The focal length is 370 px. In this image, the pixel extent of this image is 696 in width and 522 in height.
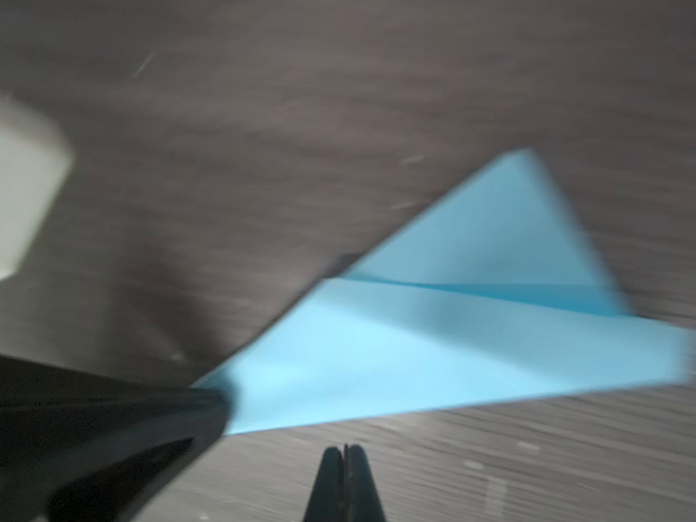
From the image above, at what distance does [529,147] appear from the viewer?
4.43 inches

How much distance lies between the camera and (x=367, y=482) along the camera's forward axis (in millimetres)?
78

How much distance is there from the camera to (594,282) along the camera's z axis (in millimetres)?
119

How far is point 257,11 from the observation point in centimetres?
11.5

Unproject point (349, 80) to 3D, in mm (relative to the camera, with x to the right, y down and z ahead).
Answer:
(0, -54, 116)

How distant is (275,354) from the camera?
0.144 m

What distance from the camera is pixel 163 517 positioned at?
177 mm

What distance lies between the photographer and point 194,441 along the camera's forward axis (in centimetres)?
13.8

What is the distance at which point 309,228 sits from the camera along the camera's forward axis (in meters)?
0.130

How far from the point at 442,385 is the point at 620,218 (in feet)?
0.255

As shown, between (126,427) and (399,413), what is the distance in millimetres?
92

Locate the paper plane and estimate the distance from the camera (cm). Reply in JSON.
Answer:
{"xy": [444, 354], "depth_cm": 13.1}

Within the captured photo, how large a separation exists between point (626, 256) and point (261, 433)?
0.148m

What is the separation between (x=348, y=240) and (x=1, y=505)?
0.355 feet

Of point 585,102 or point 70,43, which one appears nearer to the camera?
point 585,102

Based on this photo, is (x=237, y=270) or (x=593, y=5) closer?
(x=593, y=5)

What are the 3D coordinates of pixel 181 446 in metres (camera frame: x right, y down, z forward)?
(-0.061, 0.064, 0.137)

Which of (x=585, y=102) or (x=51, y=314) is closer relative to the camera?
(x=585, y=102)
